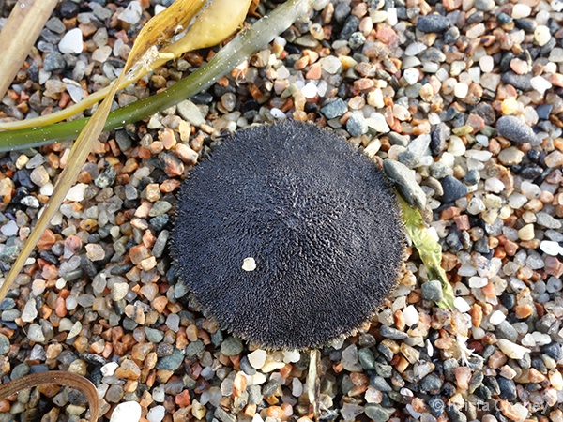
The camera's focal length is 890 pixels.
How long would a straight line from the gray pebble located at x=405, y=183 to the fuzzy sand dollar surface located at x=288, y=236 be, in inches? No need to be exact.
2in
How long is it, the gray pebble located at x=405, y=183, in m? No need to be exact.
Probably 0.02m.
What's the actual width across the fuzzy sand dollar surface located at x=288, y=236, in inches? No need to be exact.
I'd say 3in.
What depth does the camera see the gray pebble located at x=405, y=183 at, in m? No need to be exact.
Depth: 0.29m.
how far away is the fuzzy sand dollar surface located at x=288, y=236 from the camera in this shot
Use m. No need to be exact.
About 0.27m from the camera.
